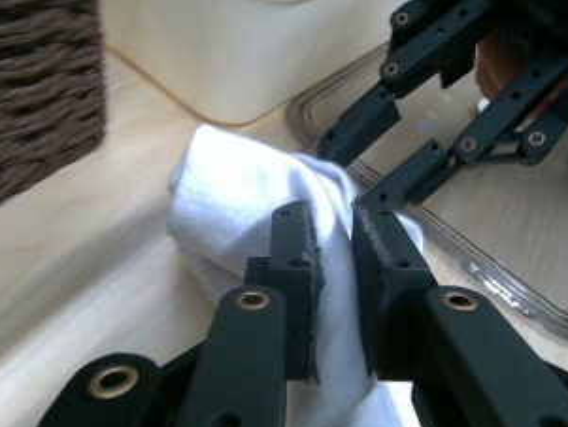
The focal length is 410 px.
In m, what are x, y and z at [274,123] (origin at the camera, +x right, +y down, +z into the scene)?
(-0.005, -0.050, 0.228)

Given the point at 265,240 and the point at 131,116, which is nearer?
the point at 265,240

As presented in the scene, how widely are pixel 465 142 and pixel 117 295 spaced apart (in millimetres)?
142

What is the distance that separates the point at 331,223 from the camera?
9.7 centimetres

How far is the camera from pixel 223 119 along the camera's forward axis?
21.2 cm

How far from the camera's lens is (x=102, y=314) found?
144 mm

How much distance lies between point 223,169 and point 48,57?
0.079 meters

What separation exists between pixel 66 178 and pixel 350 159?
120 millimetres

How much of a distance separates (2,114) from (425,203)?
19.4 cm

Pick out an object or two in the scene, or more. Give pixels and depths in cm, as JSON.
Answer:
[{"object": "cloth", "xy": [244, 189], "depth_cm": 10.7}]

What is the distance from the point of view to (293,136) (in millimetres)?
226

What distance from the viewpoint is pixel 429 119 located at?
10.79 inches

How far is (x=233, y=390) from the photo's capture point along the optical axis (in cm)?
5.2

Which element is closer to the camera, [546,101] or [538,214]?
[546,101]

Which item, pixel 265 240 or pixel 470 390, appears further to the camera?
pixel 265 240

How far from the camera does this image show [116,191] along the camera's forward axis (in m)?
0.175

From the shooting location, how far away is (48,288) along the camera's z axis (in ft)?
0.474

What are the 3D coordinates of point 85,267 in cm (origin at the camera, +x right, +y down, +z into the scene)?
(-7.3, 2.0, 15.2)
